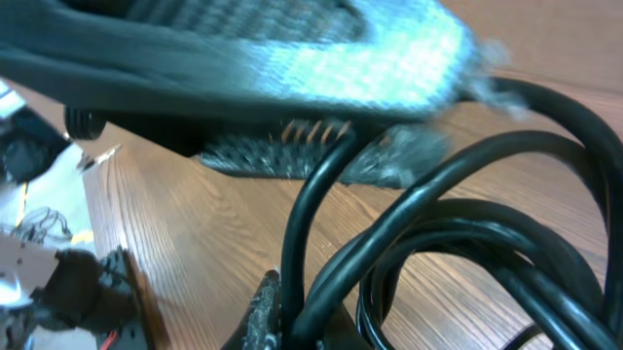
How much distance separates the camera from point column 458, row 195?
17.7 inches

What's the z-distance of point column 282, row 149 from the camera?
3.6 inches

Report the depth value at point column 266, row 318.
2.6 inches

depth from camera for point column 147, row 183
29.2 inches

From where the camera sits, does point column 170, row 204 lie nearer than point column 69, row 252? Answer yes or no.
No

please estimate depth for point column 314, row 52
2.0 inches

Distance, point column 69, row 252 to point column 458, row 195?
20.7 inches

